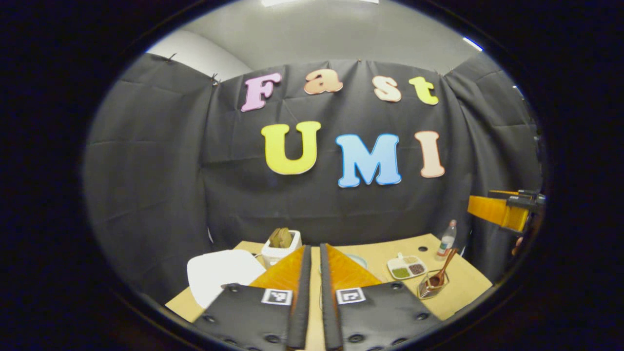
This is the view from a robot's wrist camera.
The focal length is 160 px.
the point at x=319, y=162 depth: 885mm.
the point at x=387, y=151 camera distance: 808mm.
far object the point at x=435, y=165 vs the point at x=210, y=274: The point at x=435, y=165.
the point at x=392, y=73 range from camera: 743mm.
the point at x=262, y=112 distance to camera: 925mm.
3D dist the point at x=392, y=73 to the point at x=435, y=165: 766mm.
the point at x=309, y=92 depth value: 883mm.
